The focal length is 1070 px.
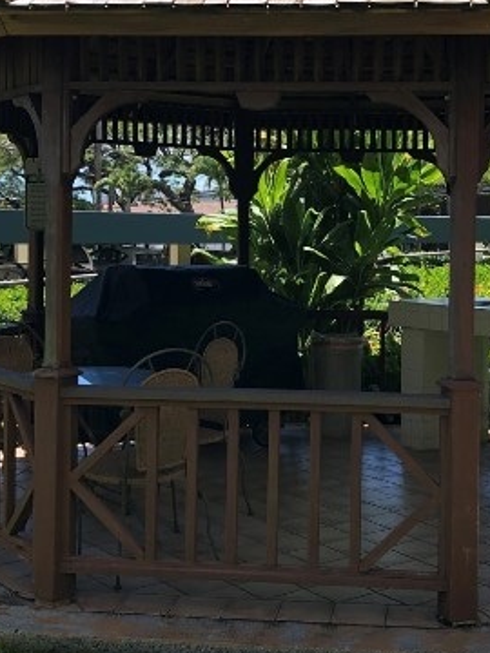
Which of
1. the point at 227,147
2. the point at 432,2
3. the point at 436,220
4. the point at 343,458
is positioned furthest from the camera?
the point at 436,220

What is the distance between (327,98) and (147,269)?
2156 mm

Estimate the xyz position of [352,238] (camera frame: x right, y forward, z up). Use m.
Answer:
(1.01, 9.98, 0.83)

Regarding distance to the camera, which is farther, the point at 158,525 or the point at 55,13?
the point at 158,525

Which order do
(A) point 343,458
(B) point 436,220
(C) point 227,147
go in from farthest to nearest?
(B) point 436,220, (C) point 227,147, (A) point 343,458

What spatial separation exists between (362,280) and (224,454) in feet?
7.97

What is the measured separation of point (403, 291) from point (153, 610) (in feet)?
19.7

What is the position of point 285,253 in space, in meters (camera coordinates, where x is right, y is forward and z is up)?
(0.39, 10.15, 0.70)

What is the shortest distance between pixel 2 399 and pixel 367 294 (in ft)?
16.2

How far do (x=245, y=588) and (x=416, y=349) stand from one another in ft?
10.9

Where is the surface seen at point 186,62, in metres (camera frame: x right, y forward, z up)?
(-0.28, 5.10, 1.27)

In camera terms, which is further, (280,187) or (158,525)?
(280,187)

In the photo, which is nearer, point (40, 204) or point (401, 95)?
point (401, 95)

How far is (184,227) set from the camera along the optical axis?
3279 cm

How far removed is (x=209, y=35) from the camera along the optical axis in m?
4.71

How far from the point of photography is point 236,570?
5.14m

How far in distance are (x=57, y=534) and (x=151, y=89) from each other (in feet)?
7.20

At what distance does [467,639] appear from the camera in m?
4.82

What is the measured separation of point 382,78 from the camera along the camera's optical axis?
492cm

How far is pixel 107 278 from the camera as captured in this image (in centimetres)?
808

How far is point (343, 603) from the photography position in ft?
17.3

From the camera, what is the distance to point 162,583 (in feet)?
18.6

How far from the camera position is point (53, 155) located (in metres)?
5.18
